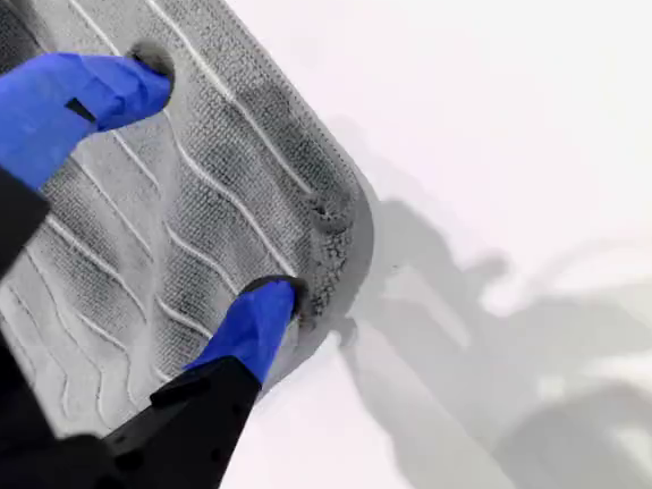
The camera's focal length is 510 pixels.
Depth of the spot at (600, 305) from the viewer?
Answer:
14.0 cm
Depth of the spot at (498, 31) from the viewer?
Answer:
13.4 cm
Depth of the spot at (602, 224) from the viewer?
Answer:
13.5 cm
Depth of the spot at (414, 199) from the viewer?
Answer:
15.8 cm
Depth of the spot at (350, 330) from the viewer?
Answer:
18.5 cm
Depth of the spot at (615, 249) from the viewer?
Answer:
13.5 cm
